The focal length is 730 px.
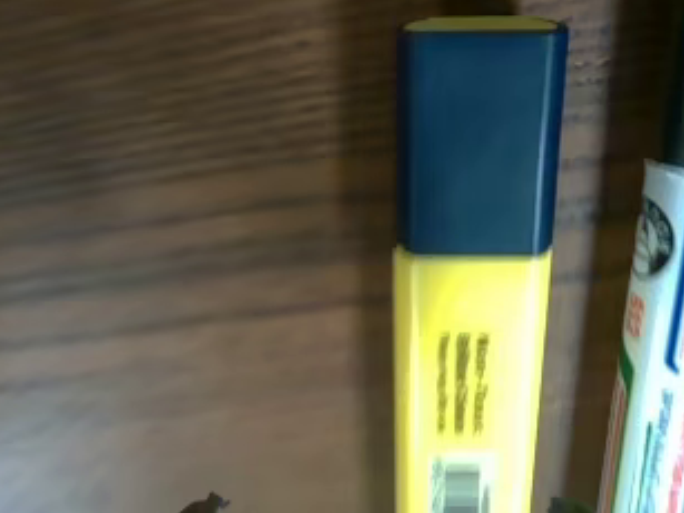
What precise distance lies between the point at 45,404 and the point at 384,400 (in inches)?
2.70

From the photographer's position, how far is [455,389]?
0.115 meters

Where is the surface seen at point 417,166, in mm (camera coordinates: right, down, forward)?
(11, -13, 102)

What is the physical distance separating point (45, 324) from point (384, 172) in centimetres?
7.2

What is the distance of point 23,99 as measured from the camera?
0.125 meters

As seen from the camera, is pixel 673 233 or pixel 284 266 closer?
pixel 673 233

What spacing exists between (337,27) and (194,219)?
0.042 metres

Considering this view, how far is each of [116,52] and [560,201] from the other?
0.255 ft

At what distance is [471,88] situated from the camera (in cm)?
9.7

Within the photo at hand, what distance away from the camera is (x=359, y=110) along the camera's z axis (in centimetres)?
12.0

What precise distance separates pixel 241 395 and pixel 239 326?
0.015 m

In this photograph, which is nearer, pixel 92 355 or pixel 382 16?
pixel 382 16

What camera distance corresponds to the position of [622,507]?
130 millimetres

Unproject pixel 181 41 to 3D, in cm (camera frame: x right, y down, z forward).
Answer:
(-2.6, -3.5, 11.9)

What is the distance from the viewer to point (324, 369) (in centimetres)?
14.0

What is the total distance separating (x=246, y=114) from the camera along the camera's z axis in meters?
0.122

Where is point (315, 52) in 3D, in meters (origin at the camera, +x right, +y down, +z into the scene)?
(-0.004, -0.033, 0.118)

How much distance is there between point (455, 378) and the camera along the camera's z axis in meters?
0.114

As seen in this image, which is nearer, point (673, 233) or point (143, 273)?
point (673, 233)

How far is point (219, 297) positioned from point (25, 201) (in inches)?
1.49

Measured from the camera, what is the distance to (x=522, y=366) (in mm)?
112
